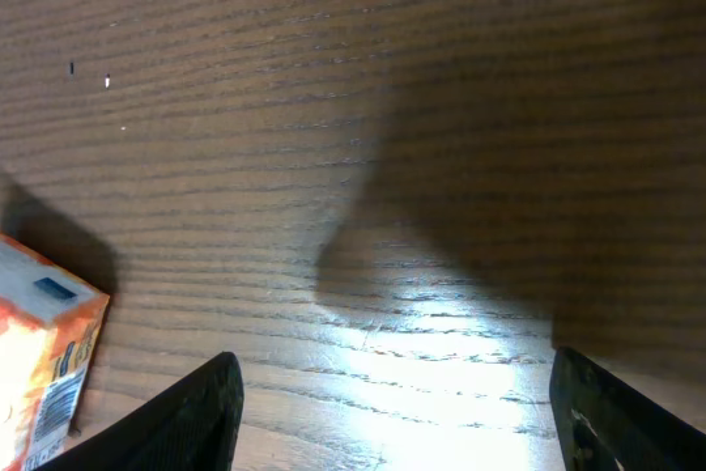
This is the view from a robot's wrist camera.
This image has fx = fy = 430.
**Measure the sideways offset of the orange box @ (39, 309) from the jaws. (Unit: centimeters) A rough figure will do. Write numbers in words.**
ten centimetres to the left

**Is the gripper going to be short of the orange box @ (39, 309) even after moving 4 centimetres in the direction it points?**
no

